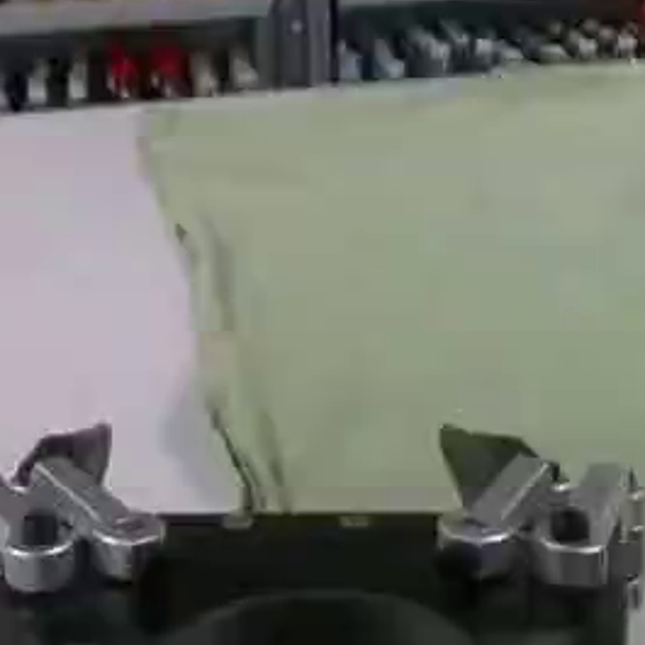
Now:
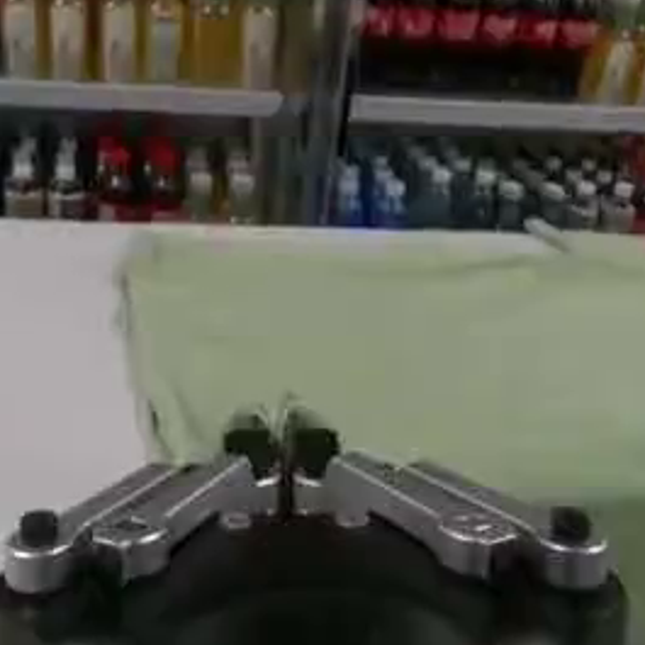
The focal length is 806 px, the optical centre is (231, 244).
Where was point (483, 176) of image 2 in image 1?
[482, 46]
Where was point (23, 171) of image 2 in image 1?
[38, 95]
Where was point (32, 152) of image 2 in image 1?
[46, 76]
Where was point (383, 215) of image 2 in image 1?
hidden
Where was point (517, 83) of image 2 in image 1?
out of view
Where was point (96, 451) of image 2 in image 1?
[80, 270]
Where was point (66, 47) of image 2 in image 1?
out of view
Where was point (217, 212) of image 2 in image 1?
hidden
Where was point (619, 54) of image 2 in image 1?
out of view
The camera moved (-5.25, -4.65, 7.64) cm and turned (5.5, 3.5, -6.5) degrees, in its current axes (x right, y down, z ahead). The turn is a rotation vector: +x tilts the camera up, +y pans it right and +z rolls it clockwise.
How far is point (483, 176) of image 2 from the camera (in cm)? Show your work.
In image 1: (482, 46)
Lens distortion: small
With the camera's turn undone = (482, 46) rotated by (-5.5, -3.5, 6.5) degrees = (441, 155)
Shift in x = 441 - 483 = -42 px
Pixels from centre = 441 - 231 = 210 px
Depth = (focal length * move right - pixels from centre * move ahead) / shift = (806 * (-5.25) - 210 * 7.64) / (-42) = (-4231.5 - 1604.4) / (-42) = -5835.9 / (-42) = 138.9 cm
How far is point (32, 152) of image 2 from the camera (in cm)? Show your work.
In image 1: (46, 76)
Lens distortion: small
With the camera's turn undone = (46, 76) rotated by (-5.5, -3.5, 6.5) degrees = (13, 131)
Shift in y = 131 - 152 = -21 px
Pixels from centre = 131 - 244 = -113 px
Depth = (focal length * move down - pixels from centre * move ahead) / shift = (806 * (-4.65) - (-113) * 7.64) / (-21) = (-3747.9 - (-863.32)) / (-21) = -2884.58 / (-21) = 137.4 cm
